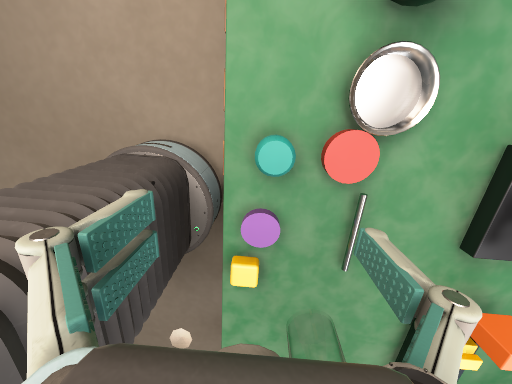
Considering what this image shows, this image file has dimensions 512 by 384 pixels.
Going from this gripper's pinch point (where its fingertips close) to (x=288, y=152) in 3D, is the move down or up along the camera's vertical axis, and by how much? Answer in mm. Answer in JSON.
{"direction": "up", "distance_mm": 74}

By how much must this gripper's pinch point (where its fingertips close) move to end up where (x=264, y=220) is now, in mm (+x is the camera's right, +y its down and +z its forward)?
(13, 18, 189)

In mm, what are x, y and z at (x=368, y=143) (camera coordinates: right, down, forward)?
(142, -61, 273)

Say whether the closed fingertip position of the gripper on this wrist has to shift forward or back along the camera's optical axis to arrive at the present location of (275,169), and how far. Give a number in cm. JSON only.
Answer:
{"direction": "forward", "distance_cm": 15.1}

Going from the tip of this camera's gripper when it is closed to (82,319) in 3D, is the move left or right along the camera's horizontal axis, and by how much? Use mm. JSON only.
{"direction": "left", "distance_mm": 39}

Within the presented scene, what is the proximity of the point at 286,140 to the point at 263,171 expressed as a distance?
0.162 feet

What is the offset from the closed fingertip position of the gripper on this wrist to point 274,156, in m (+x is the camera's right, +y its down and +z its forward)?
(0.024, -0.070, 0.146)

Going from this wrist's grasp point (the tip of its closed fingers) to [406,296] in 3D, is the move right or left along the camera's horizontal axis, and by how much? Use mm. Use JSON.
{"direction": "right", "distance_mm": 60}

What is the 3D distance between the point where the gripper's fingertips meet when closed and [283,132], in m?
0.194

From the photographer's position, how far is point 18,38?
90.0 centimetres

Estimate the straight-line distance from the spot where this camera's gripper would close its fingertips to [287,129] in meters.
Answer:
0.196

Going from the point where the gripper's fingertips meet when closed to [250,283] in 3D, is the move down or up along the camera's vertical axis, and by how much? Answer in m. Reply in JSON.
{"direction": "down", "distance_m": 0.123}

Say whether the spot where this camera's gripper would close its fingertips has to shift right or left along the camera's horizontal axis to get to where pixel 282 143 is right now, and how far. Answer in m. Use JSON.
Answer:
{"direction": "right", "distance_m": 0.033}

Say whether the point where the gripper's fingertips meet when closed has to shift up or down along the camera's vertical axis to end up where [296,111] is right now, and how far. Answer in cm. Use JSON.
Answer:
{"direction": "up", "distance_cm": 12.9}

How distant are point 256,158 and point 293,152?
0.048m

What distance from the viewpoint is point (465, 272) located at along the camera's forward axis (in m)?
0.355

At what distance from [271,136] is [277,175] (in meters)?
0.051

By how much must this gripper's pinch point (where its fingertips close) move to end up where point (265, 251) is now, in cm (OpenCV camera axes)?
(1.6, 7.4, 22.8)

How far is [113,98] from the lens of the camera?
0.966 m

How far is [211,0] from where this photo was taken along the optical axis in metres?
0.826
